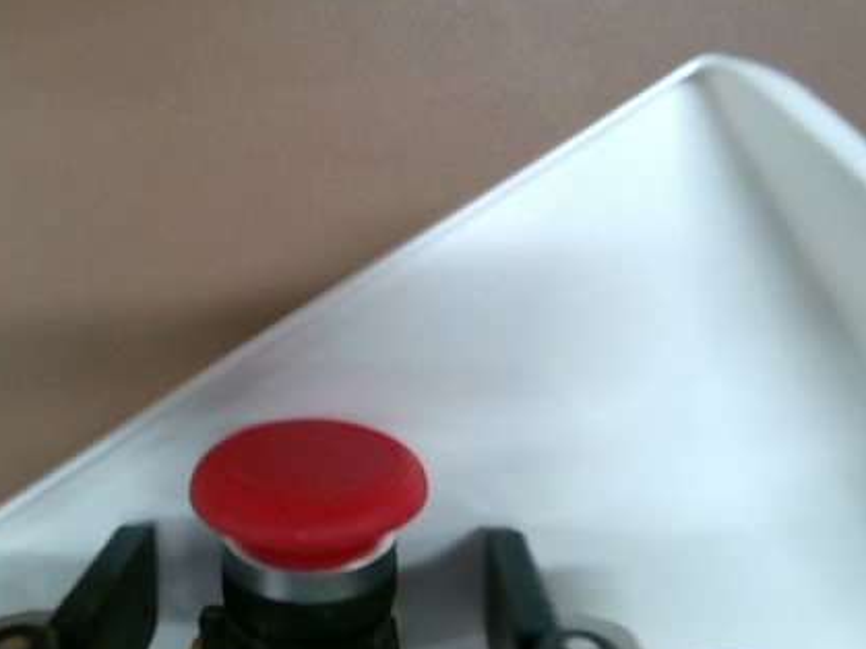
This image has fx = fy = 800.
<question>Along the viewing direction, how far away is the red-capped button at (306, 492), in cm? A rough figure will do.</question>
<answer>14 centimeters</answer>
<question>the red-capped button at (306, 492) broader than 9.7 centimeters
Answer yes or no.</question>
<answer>no</answer>
